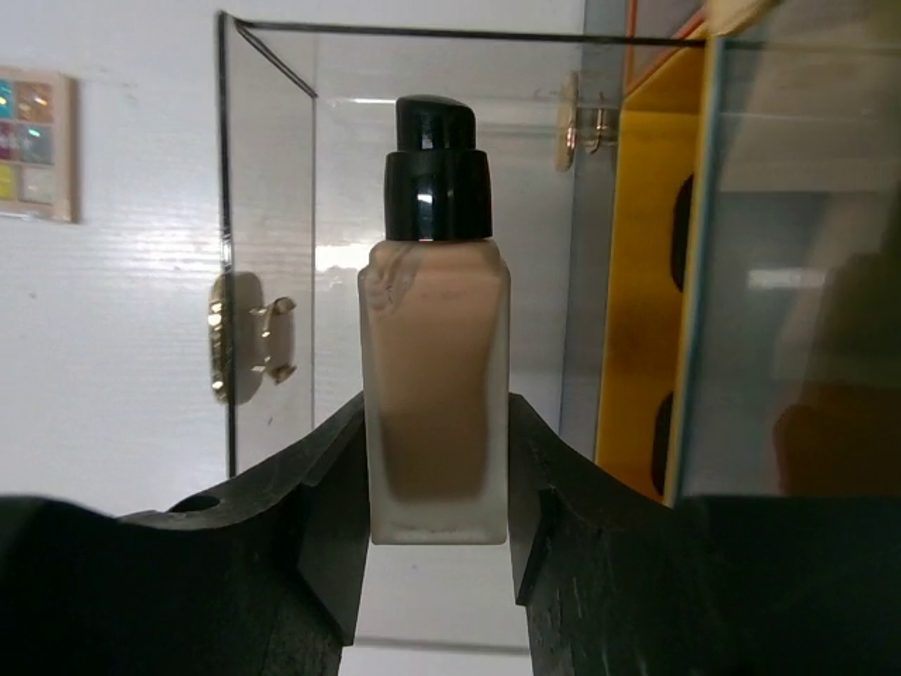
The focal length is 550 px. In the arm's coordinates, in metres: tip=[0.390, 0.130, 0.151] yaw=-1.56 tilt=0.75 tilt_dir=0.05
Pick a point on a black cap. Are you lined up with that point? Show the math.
Black cap: at (437, 175)
Going straight down, the gripper lands at: (441, 405)
Gap right in the picture: about 0.001 m
Gap up in the picture: about 0.056 m
Picture right, in the arm's axes = (cos(yaw), sin(yaw)) = (cos(-1.56), sin(-1.56)) = (0.011, -1.000)
Picture up, in the arm's axes = (-sin(yaw), cos(yaw)) = (1.000, 0.011)
Move = gap right * picture right + gap up * picture up = 0.001 * (0.011, -1.000) + 0.056 * (1.000, 0.011) = (0.056, 0.000) m
Goal = tip + move = (0.390, 0.130) + (0.056, 0.000) = (0.446, 0.130) m
Length of the move = sqrt(0.056^2 + 0.000^2) = 0.056 m
Lined up (within 0.02 m)? 0.056 >= 0.02, so no
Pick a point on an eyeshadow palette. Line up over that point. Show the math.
Eyeshadow palette: at (35, 99)
Going straight down, the gripper lands at: (441, 405)
Gap right in the picture: about -0.205 m
Gap up in the picture: about 0.116 m
Picture right, in the arm's axes = (cos(yaw), sin(yaw)) = (cos(-1.56), sin(-1.56)) = (0.011, -1.000)
Picture up, in the arm's axes = (-sin(yaw), cos(yaw)) = (1.000, 0.011)
Move = gap right * picture right + gap up * picture up = -0.205 * (0.011, -1.000) + 0.116 * (1.000, 0.011) = (0.114, 0.206) m
Goal = tip + move = (0.390, 0.130) + (0.114, 0.206) = (0.504, 0.336) m
Length of the move = sqrt(0.114^2 + 0.206^2) = 0.235 m
Lined up to begin with (within 0.02 m)? 0.235 >= 0.02, so no
